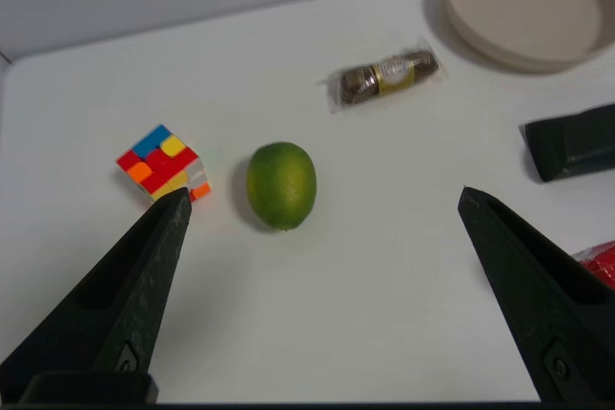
The estimated width of the fruit is 6 cm.
